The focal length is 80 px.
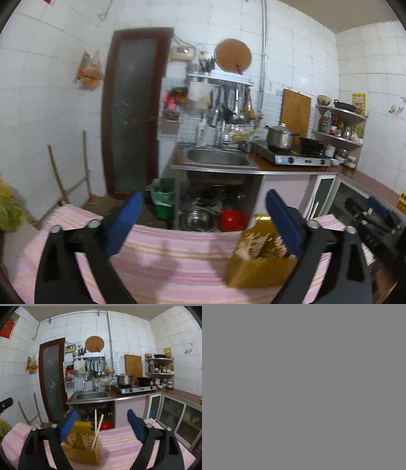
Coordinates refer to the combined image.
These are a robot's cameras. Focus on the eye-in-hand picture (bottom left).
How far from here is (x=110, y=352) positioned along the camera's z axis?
1.406 metres

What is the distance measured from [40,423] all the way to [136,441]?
2037mm

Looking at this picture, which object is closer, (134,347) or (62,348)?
(62,348)

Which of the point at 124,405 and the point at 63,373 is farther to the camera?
the point at 63,373

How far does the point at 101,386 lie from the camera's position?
56.29 inches

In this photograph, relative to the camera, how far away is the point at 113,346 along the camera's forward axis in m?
1.392

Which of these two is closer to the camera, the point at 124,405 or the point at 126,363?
the point at 124,405

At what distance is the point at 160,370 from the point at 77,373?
1691mm

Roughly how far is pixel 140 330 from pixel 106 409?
2.063 metres

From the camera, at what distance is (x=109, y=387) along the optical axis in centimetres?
140.5

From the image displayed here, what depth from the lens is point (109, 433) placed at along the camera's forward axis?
36.3 cm

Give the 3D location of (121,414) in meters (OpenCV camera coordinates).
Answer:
(0.297, 0.366, 1.055)

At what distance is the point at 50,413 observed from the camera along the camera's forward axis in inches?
58.63

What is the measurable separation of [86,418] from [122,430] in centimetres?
106.0

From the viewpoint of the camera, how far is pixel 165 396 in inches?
38.89

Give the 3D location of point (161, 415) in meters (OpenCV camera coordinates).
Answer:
(1.145, 0.507, 1.085)

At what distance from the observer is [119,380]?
45.91 inches
